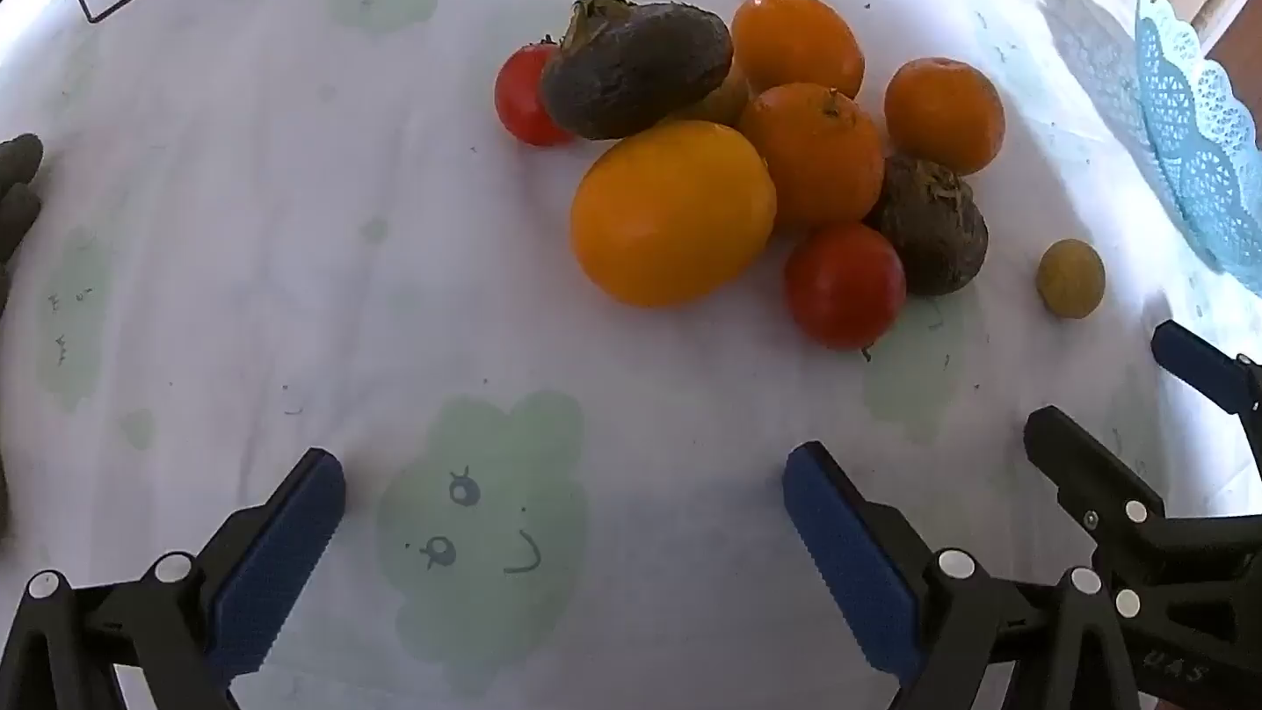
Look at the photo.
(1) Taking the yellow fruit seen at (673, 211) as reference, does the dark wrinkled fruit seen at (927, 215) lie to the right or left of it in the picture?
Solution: Right.
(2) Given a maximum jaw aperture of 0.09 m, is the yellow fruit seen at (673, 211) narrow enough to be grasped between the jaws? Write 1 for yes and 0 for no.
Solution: 1
